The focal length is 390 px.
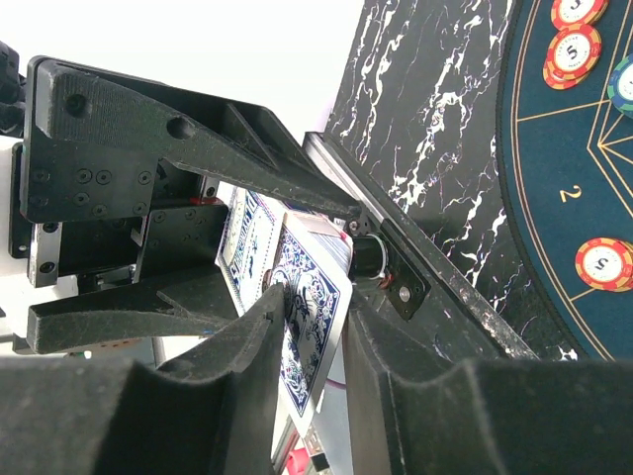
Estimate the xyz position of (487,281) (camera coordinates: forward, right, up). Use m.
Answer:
(0.407, 0.179, -0.042)

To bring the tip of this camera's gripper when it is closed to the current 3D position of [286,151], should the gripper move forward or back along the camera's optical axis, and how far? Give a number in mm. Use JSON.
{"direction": "forward", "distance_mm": 39}

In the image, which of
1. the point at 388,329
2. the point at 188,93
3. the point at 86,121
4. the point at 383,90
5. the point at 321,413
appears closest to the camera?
the point at 388,329

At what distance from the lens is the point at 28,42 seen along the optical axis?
498 millimetres

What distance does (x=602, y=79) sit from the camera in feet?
0.973

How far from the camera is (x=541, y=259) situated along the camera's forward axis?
0.349m

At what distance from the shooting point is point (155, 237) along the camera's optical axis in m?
0.192

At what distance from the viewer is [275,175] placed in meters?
0.156

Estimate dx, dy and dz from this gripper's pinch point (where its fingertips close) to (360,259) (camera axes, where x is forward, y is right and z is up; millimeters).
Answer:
(375, 60, -5)

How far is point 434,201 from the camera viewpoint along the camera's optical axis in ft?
1.541

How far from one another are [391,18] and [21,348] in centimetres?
58.6

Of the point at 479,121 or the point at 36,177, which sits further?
the point at 479,121

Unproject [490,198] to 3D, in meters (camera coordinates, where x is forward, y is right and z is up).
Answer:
(0.399, 0.179, 0.044)

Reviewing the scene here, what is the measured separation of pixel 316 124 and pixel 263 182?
1.996 ft

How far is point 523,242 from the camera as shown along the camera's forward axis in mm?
365

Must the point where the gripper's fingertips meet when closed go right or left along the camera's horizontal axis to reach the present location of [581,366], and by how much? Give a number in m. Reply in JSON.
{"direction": "right", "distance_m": 0.024}

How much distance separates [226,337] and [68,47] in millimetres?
601

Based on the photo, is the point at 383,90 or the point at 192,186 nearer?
the point at 192,186

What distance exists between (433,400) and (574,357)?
0.364 m

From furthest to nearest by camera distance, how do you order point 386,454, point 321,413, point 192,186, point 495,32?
point 321,413 > point 495,32 > point 192,186 > point 386,454

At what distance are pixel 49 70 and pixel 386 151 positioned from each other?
1.540ft

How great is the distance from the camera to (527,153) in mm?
354

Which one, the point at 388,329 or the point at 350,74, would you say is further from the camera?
the point at 350,74

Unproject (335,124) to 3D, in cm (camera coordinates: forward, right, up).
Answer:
(66.5, 3.2, 20.1)

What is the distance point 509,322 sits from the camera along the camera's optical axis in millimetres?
386

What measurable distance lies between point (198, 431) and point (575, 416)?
0.043 meters

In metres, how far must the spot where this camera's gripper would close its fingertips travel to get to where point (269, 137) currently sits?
0.088
